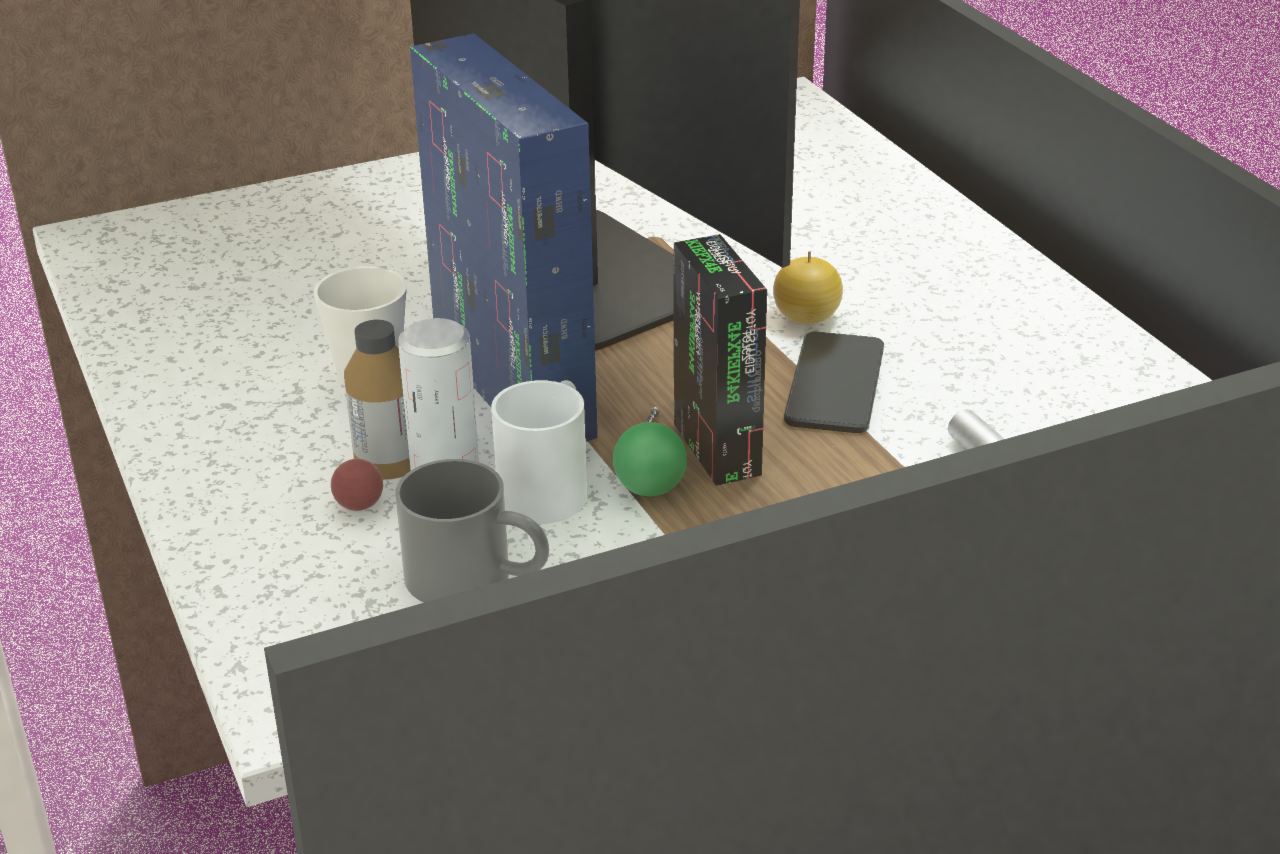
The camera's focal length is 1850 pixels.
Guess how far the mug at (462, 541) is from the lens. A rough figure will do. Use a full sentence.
From where the picture was taken, the mug at (462, 541) is about 1.3 m away.
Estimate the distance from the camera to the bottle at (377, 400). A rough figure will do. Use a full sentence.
The bottle at (377, 400) lies at roughly 1.4 m from the camera.
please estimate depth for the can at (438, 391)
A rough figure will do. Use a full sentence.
Along the camera's viewing axis, the can at (438, 391) is 1.4 m out.
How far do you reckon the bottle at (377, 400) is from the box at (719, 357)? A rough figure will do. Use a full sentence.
In the real scene, the bottle at (377, 400) and the box at (719, 357) are separated by 0.3 m, point to point.
